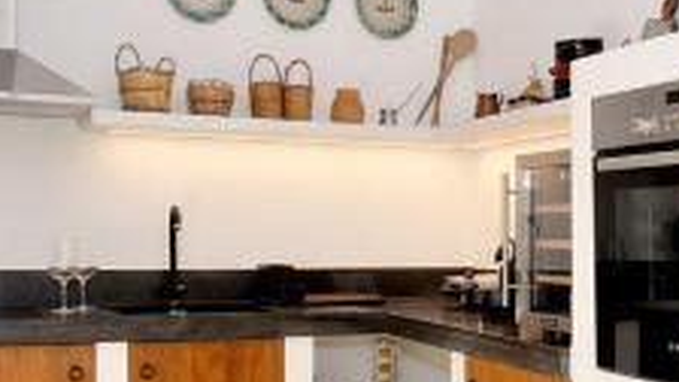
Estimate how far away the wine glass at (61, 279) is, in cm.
357.8
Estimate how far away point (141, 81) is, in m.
3.65
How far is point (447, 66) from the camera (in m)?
4.23
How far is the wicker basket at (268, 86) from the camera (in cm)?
387.7
